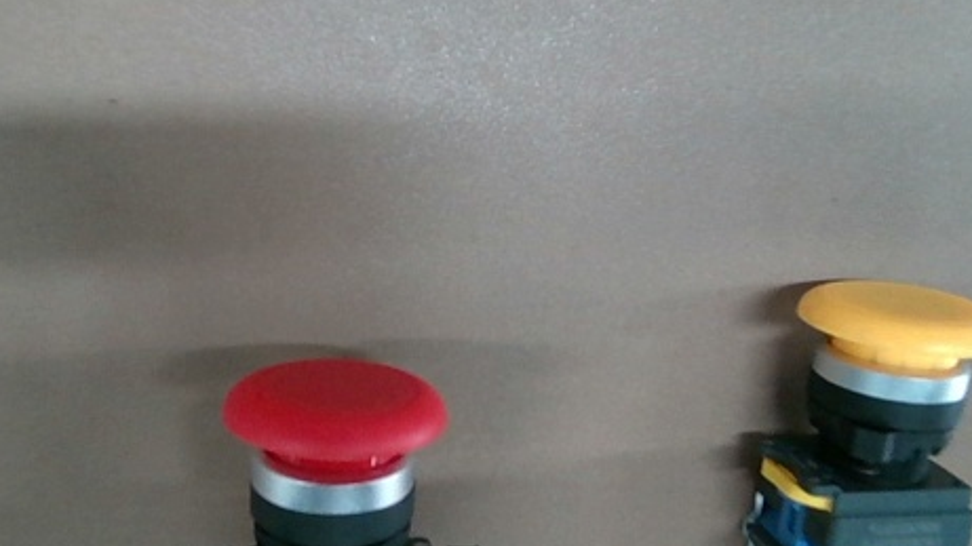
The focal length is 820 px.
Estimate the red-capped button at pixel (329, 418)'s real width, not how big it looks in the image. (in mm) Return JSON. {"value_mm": 38}
